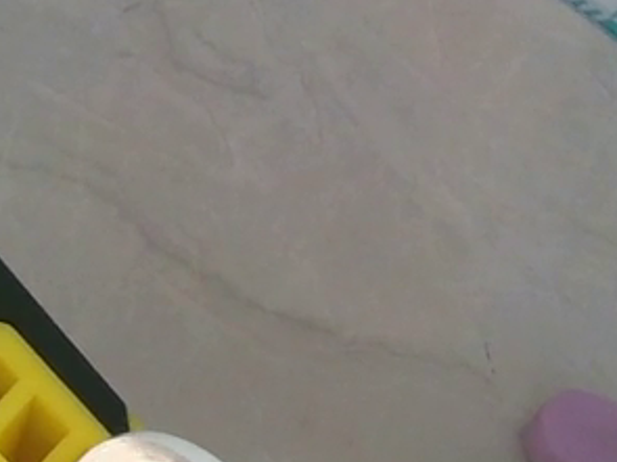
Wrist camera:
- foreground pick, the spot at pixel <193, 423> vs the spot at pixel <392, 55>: spot at pixel <193, 423>
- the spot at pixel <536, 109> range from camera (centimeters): 51.3
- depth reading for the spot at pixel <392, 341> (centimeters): 39.1
